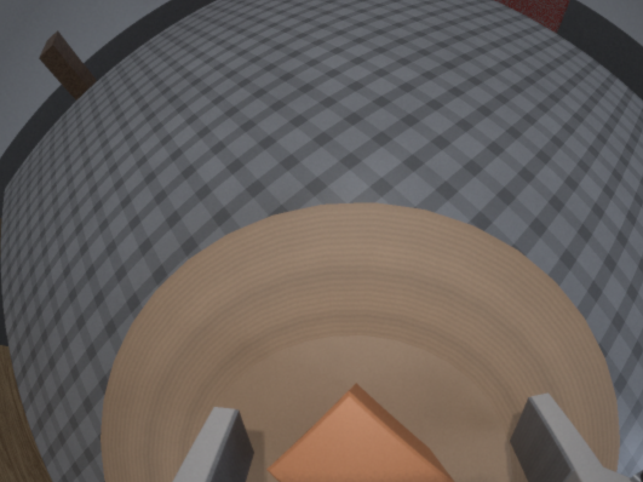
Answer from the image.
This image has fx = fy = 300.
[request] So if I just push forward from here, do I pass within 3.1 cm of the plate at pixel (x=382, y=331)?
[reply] yes
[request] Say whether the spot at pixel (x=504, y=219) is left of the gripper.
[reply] no
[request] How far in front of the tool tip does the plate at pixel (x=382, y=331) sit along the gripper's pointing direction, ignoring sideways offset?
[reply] 1.4 in
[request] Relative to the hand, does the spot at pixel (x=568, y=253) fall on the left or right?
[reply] right
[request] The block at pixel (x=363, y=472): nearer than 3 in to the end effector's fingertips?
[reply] yes
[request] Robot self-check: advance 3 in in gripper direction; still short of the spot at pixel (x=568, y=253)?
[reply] no
